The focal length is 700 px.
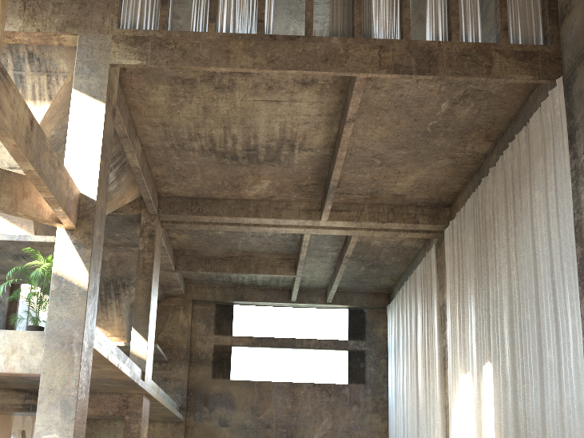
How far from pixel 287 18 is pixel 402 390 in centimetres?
1258

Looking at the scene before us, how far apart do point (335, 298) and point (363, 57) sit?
1651 cm

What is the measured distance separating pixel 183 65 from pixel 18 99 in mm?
4339

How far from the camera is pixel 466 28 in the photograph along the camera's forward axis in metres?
13.7

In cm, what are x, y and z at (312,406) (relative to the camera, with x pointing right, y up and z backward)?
(83, -735, -2702)

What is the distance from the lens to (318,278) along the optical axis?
26.9m

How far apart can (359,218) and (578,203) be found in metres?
8.32

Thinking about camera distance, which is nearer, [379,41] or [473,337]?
[379,41]

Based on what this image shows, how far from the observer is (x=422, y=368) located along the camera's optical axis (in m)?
21.2

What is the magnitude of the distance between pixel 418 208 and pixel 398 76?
754 cm

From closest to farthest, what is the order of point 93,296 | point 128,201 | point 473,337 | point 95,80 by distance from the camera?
point 93,296, point 95,80, point 473,337, point 128,201

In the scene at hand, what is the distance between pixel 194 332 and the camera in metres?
27.9

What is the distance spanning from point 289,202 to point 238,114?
4.85m

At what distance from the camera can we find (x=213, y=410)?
1054 inches

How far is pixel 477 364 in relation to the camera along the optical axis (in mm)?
15841

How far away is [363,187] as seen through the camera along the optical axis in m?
18.8

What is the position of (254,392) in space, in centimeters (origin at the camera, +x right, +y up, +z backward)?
(-148, -684, -2711)

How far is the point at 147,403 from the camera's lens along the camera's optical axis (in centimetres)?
1828

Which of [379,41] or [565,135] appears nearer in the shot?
[565,135]

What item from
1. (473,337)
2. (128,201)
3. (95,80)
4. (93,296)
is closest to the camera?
(93,296)

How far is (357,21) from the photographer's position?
13218 mm

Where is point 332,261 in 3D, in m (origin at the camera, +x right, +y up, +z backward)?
(1.43, -1.52, -24.88)
